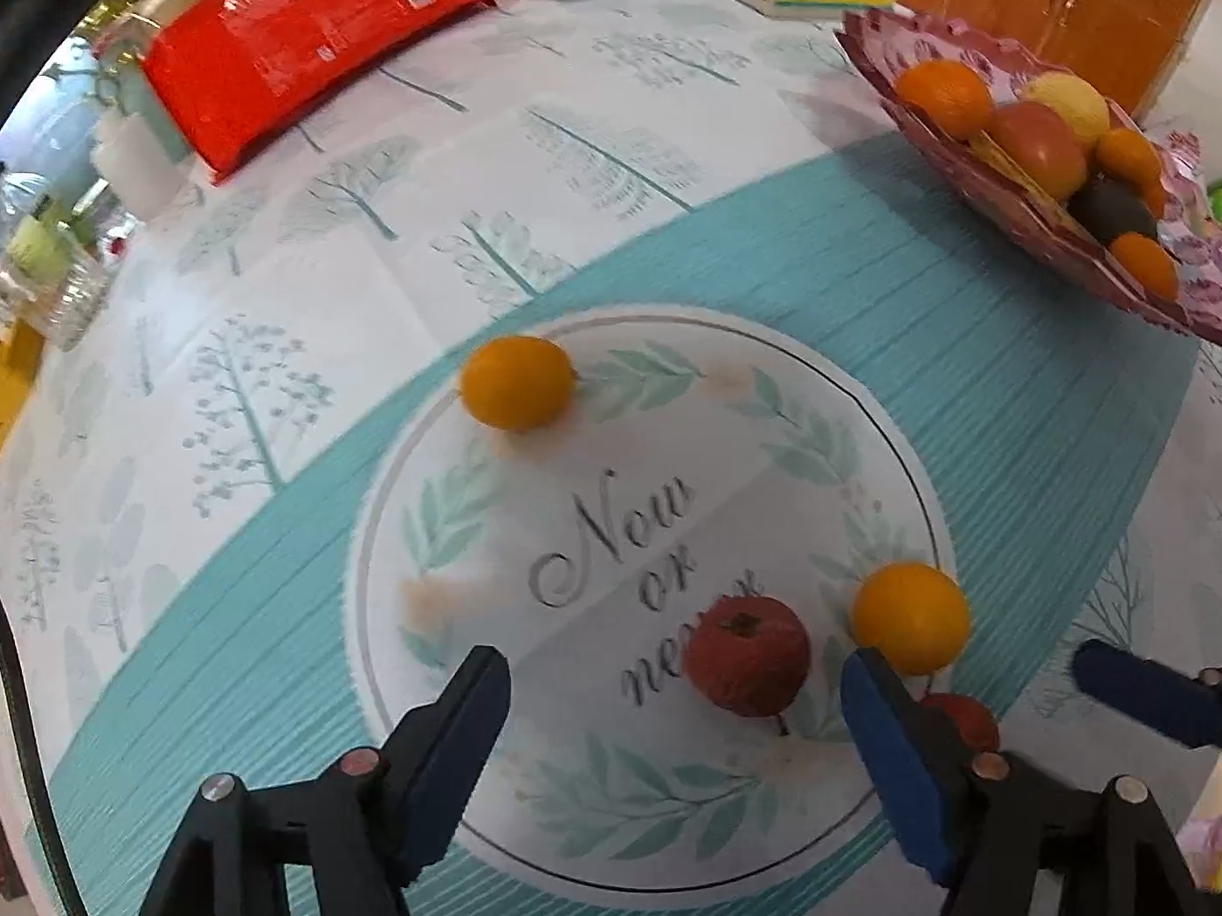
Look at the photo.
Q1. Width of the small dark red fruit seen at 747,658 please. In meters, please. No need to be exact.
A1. 0.03

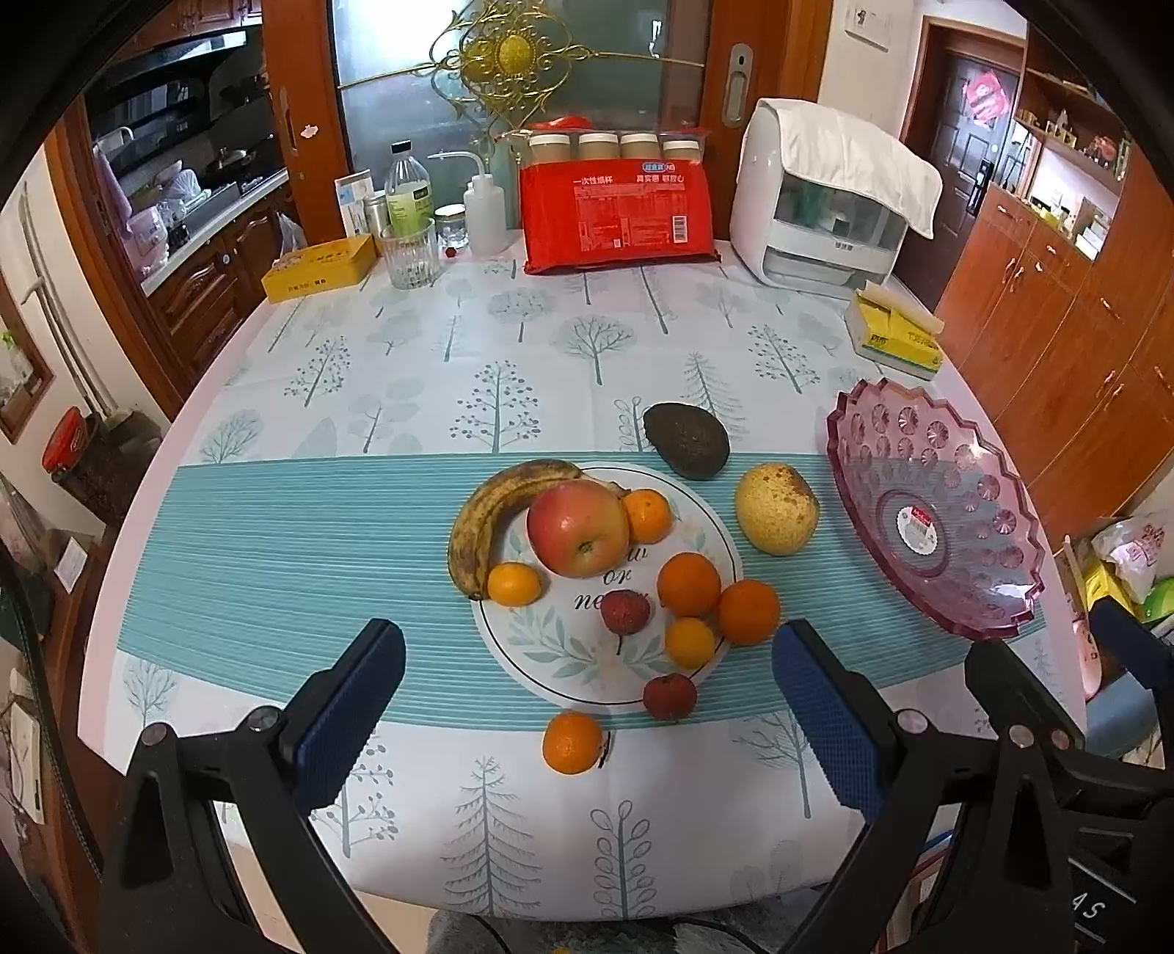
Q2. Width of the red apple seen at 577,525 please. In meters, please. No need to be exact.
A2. 0.07

